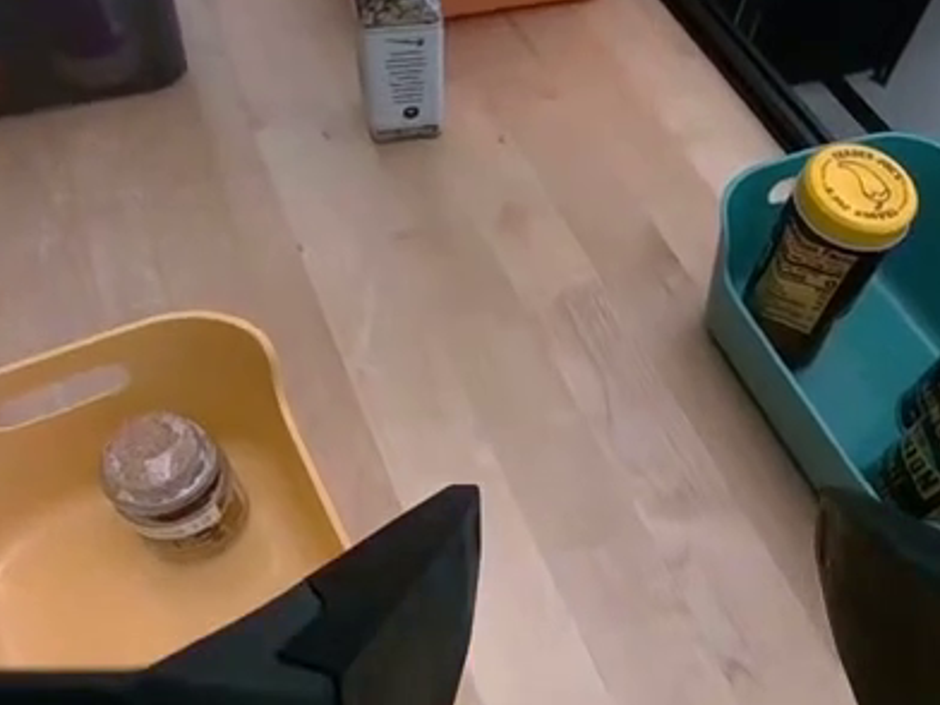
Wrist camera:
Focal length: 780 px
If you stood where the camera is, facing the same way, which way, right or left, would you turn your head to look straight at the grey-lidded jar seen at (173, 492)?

Left.

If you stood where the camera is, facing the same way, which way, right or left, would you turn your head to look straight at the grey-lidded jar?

Left.

